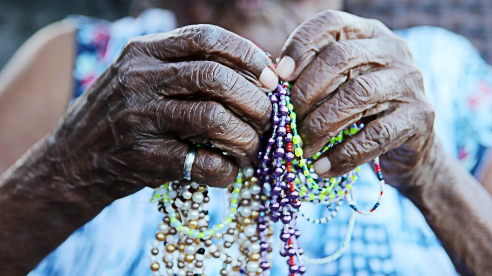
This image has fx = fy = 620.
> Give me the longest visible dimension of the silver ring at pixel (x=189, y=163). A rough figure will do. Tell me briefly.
Looks like 2 cm.
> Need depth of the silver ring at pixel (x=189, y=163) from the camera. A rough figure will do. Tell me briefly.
Roughly 36 cm from the viewpoint.
